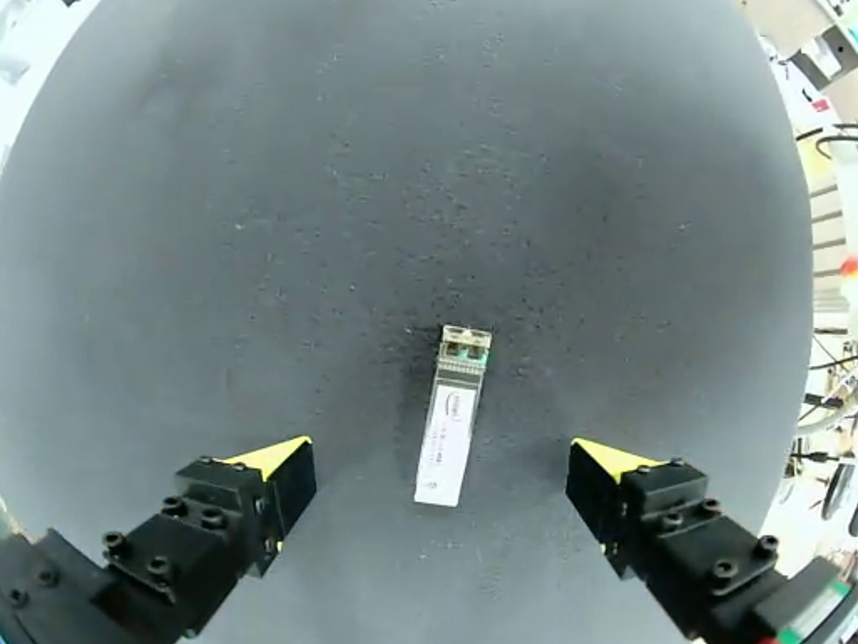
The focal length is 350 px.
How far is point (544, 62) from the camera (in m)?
0.11
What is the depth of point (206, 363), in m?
0.10
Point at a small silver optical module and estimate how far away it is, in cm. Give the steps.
Location: (465, 348)
Edges: (429, 412), (472, 420)
Size in the image = sqrt((472 - 429)**2 + (420 - 412)**2) = 44 px
True size ~ 1.2 cm
Distance = focal length * true size / size in the image = 350 * 1.2 / 44 = 9.5 cm
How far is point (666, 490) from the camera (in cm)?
6.4
